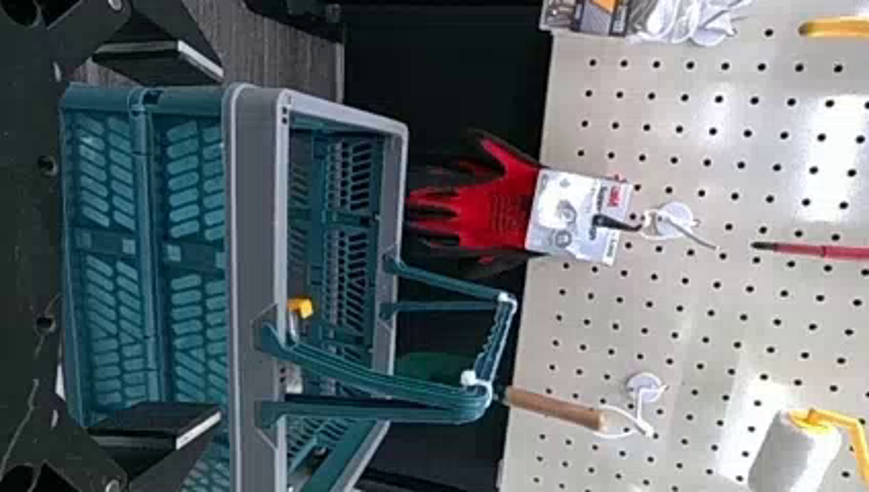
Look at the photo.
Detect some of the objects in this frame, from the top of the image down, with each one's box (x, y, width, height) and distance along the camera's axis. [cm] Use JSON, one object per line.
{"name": "teal plastic shopping basket", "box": [61, 86, 455, 406], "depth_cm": 24.2}
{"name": "red and black glove", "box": [406, 131, 137, 148], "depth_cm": 41.9}
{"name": "white plastic hook", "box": [639, 201, 78, 49], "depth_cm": 42.5}
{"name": "red screwdriver", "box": [752, 242, 117, 18], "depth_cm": 32.7}
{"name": "yellow handle tool", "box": [287, 297, 27, 21], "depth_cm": 43.2}
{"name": "white plastic hook", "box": [594, 373, 74, 68], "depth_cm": 46.4}
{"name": "wooden handle tool", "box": [500, 387, 105, 43], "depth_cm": 39.8}
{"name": "white paint roller", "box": [748, 410, 121, 82], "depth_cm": 34.7}

